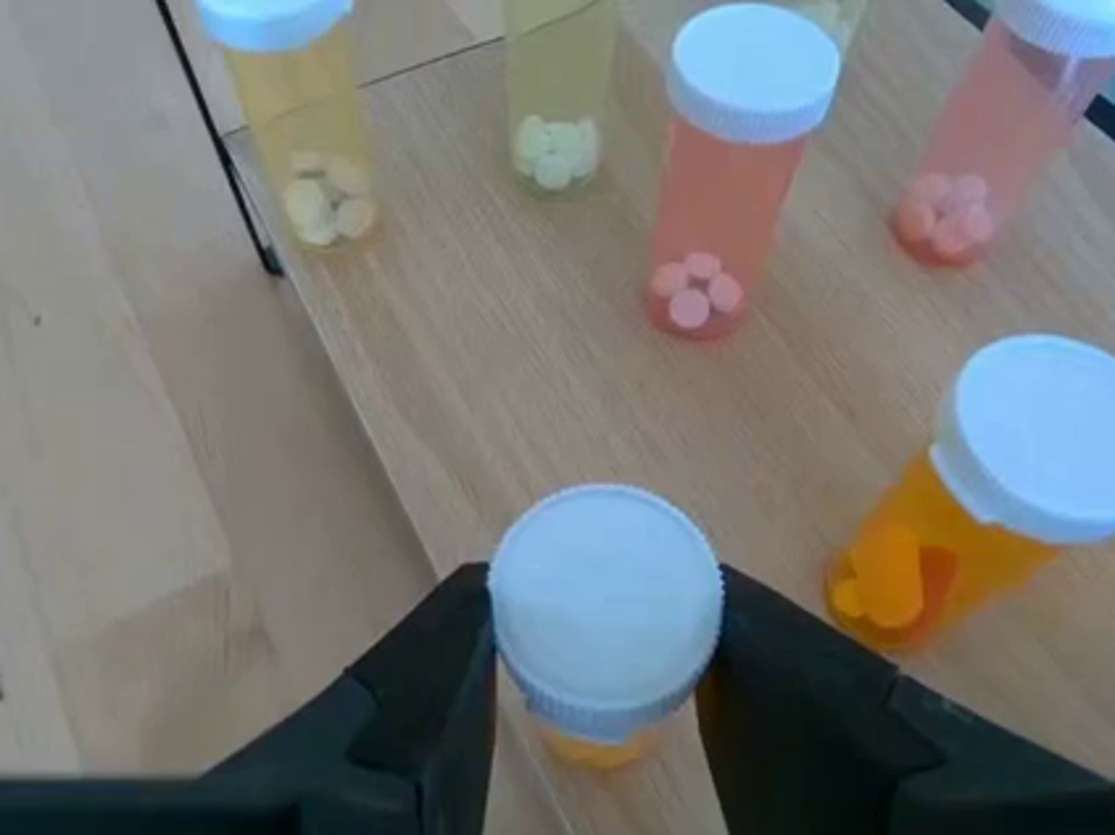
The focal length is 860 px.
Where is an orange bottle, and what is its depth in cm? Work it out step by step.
Pixel: (597, 633)
Endpoints: (544, 501), (671, 713)
Size in pixels = √((671 - 544)² + (713 - 501)²) = 247 px
Actual size ≈ 2.8 cm
Distance from the camera = focal length × actual size / size in pixels = 860 × 2.8 / 247 = 9.7 cm
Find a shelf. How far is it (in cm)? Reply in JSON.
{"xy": [467, 343], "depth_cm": 18.1}
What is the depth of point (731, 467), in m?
0.165
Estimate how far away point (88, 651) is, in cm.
19.8
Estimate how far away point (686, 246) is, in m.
0.165
